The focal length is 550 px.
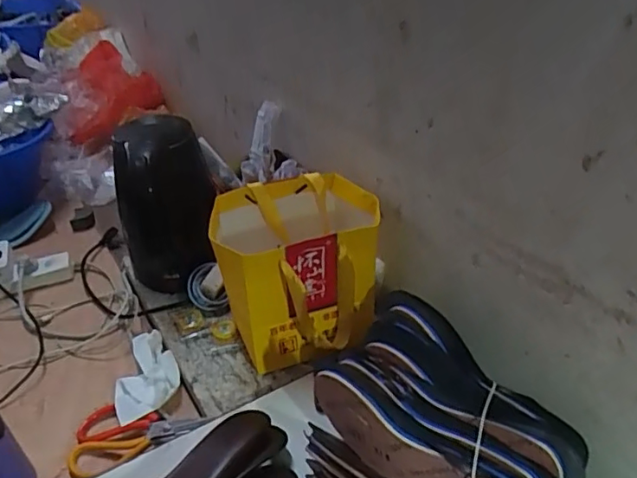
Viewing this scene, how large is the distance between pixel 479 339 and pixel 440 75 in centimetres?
30.9

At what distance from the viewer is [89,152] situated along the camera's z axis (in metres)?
1.303

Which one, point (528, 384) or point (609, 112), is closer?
point (609, 112)

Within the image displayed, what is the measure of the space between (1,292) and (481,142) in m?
0.788

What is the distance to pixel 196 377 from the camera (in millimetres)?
732

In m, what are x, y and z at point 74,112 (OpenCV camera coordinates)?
(-0.609, -0.317, 1.370)

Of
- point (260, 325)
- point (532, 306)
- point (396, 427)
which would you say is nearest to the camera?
point (396, 427)

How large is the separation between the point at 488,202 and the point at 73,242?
797mm

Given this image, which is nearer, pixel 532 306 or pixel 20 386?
pixel 532 306

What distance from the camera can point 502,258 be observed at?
0.580 m

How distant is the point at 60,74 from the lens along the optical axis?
132.8 centimetres

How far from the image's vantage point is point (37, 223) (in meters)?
1.080

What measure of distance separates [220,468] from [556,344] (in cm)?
35.4

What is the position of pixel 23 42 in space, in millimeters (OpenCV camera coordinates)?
(-843, -561, 1569)

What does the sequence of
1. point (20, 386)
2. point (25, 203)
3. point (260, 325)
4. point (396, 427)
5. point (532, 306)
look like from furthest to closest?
point (25, 203)
point (20, 386)
point (260, 325)
point (532, 306)
point (396, 427)

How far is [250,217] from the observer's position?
760mm

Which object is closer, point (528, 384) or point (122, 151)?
point (528, 384)

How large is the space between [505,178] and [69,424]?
0.616m

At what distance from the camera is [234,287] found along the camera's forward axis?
683 mm

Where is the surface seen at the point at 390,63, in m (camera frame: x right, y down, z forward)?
(0.086, -0.208, 0.649)

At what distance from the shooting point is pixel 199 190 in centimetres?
76.4

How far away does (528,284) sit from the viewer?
1.834ft

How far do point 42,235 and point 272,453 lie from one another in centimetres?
73.9
